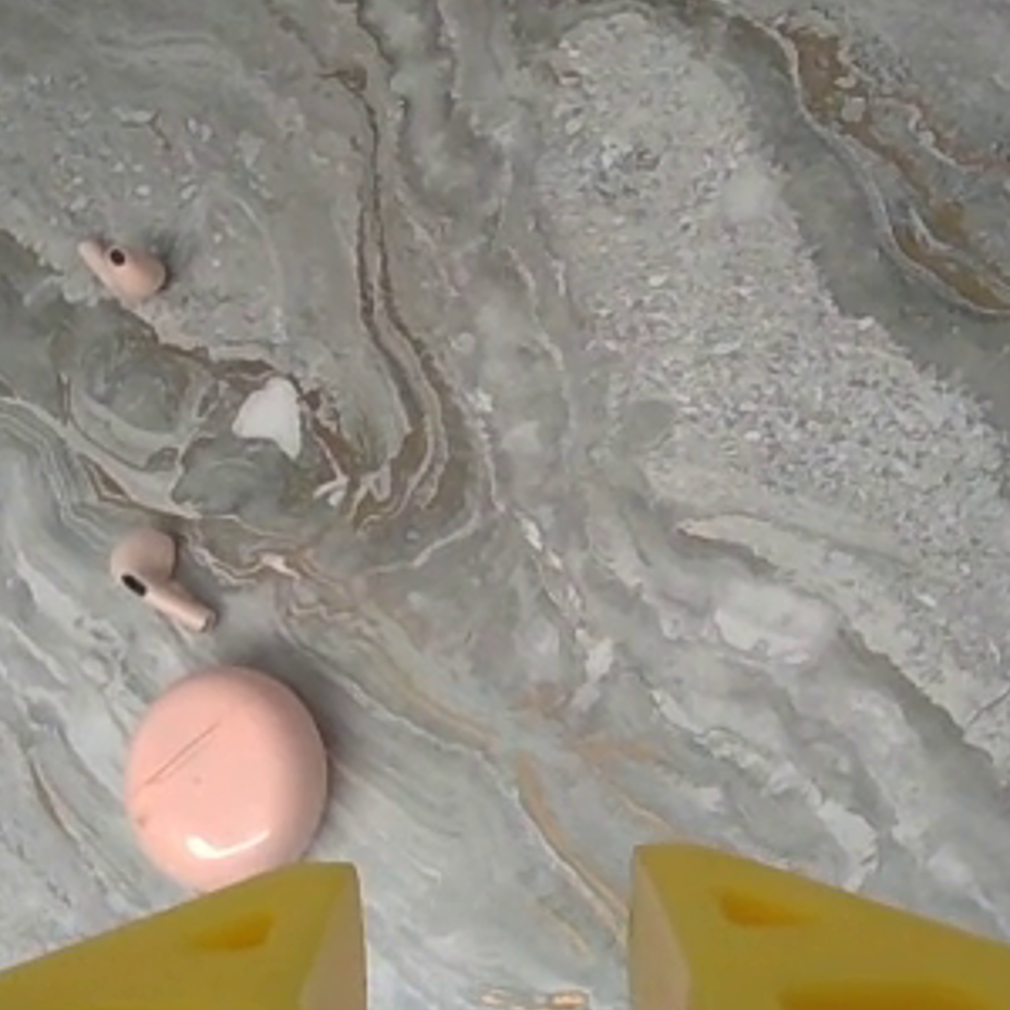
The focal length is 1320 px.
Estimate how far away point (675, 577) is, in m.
0.277
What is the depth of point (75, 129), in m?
0.379
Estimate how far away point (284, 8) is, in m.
0.357
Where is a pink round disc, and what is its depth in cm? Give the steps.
Pixel: (223, 786)
Endpoints: (130, 808), (320, 741)
Span in pixels = √((320 − 130)² + (808 − 741)²) = 201 px
Real span ≈ 4.6 cm
Depth = focal length × real span / span in pixels = 1320 × 4.6 / 201 = 30.2 cm
